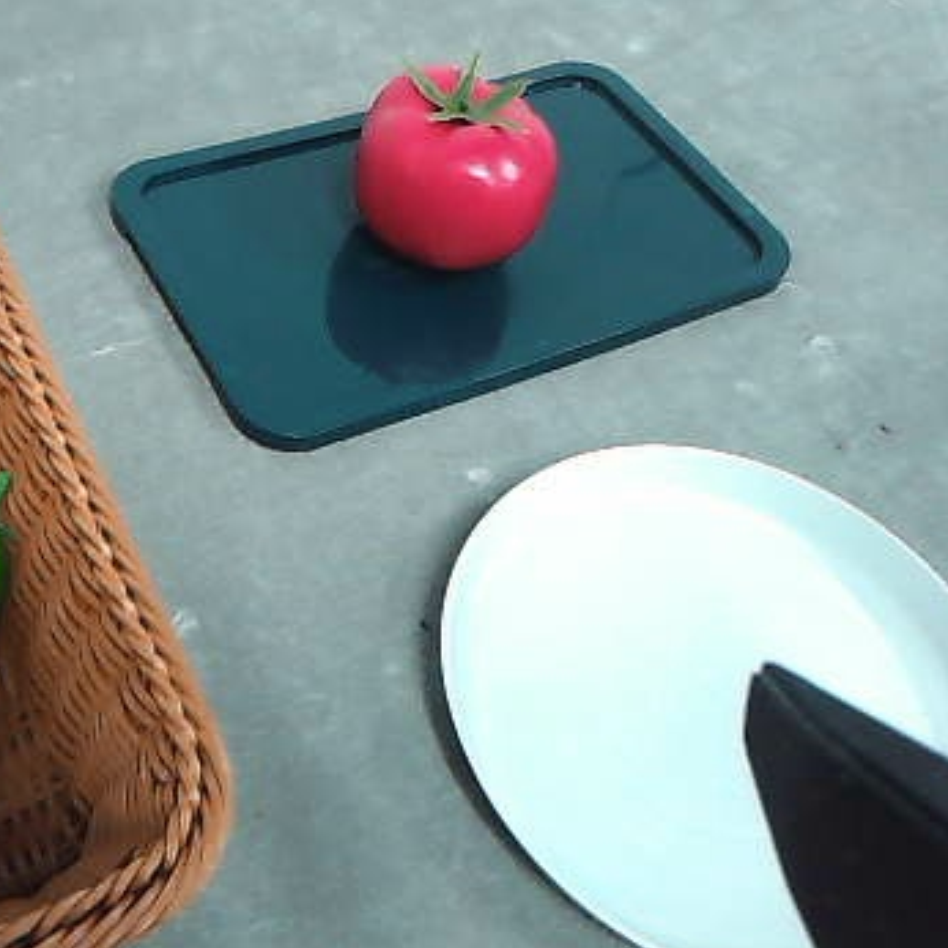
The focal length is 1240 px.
[request] How far left or right should I steer the arm to line up with the tomato near (x=456, y=157)? (Unit: centimeters) Reply in plain English.
[reply] Just about 6.2 centimeters to the right.
[request] How far do the arm's fingertips sit from the tray near (x=330, y=338)? (Unit: centimeters) Reply in plain English.
[reply] That's about 37.5 centimeters.
[request] Depth reading at the plate near (x=620, y=595)? (Unit: centimeters) Reply in plain English.
[reply] 42.7 centimeters.
[request] Which way is the plate near (x=620, y=595) from the fingertips, left or right, and how far? (Unit: centimeters) Reply in plain English.
[reply] Close to 11.2 centimeters to the right.
[request] tcp to the tomato near (x=456, y=157) along the approach axis, how far
(Unit: centimeters) Reply in plain English.
[reply] 37.7 centimeters or so.
